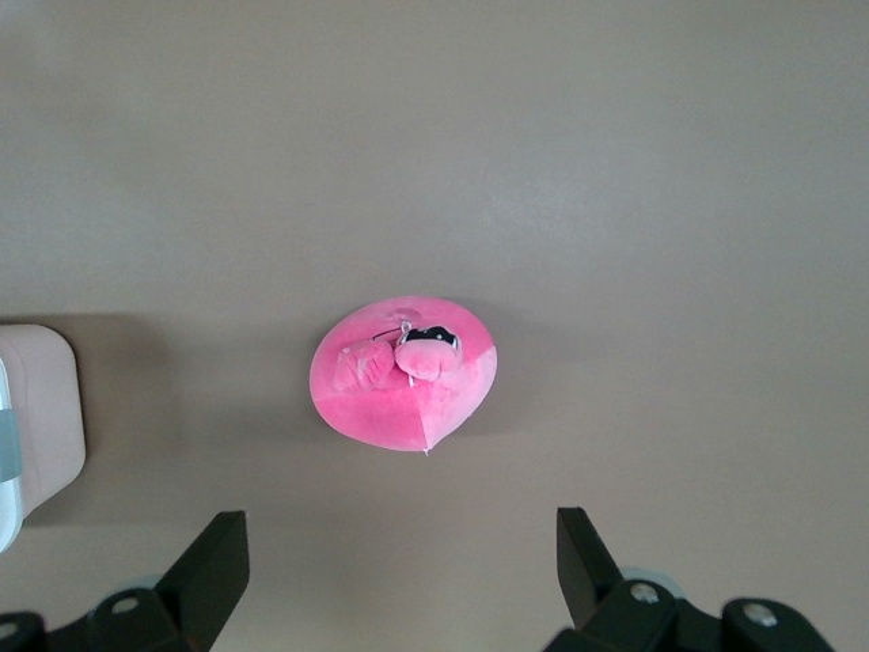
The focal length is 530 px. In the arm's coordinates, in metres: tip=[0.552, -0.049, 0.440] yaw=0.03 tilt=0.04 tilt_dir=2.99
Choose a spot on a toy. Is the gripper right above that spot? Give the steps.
Toy: pixel (405, 371)
Going straight down, the gripper lands at: (434, 365)
Gap right in the picture ≈ -0.026 m
Gap up in the picture ≈ -0.008 m
Picture right, in the arm's axes = (cos(yaw), sin(yaw)) = (cos(0.03), sin(0.03)) = (1.000, 0.030)
Picture up, in the arm's axes = (-sin(yaw), cos(yaw)) = (-0.030, 1.000)
Move = gap right × picture right + gap up × picture up = -0.026 × (1.000, 0.030) + (-0.008) × (-0.030, 1.000) = (-0.026, -0.009) m
Goal = tip + move = (0.552, -0.049) + (-0.026, -0.009) = (0.526, -0.058) m
Distance to move = √((-0.026)² + (-0.009)²) = 0.028 m
Lined up (within 0.02 m)? 0.028 ≥ 0.02, so no
